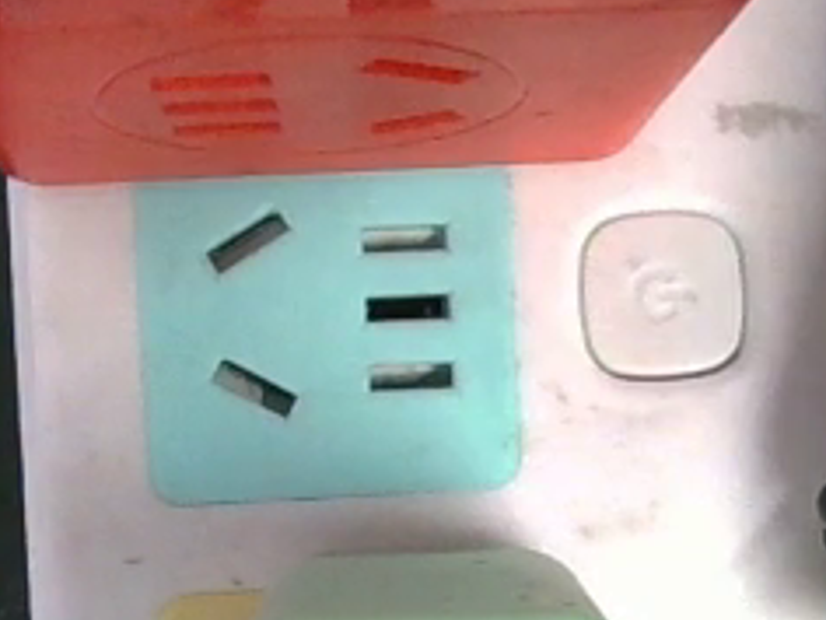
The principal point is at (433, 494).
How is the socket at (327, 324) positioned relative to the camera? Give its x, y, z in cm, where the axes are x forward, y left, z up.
(12.4, 1.0, 1.5)

